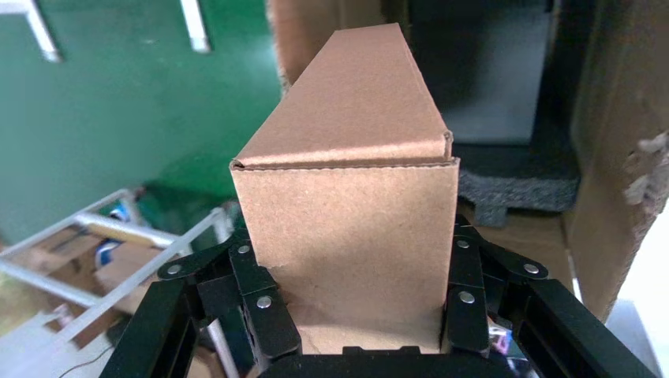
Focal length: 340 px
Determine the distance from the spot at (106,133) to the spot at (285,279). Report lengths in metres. 1.742
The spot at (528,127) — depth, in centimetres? 44.5
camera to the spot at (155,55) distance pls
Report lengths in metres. 1.172
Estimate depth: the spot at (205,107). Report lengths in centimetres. 121.7
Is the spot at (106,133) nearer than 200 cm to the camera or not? Yes
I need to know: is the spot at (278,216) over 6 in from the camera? No
